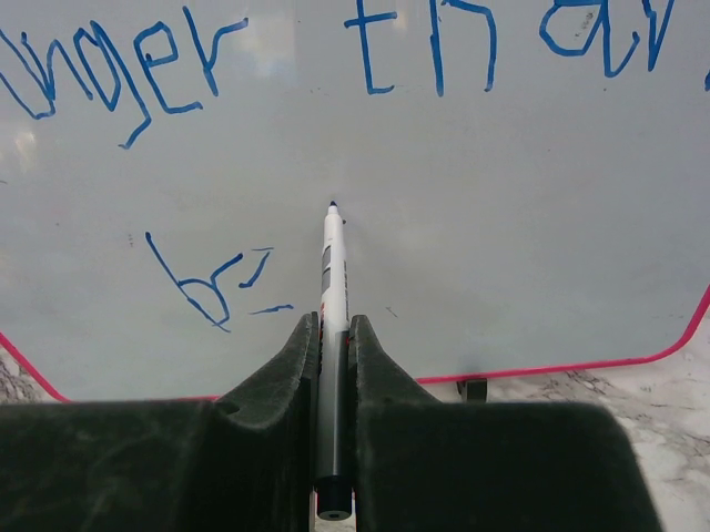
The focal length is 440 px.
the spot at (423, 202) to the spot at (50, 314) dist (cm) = 21.6
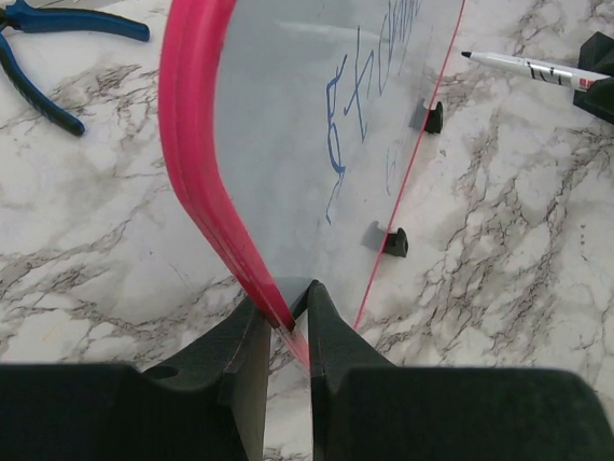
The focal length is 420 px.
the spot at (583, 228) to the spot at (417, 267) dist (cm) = 19.9
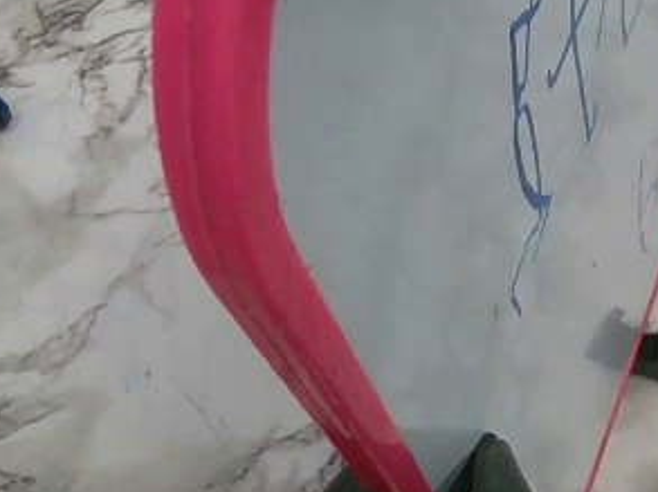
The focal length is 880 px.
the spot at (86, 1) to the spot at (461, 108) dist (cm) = 32.8
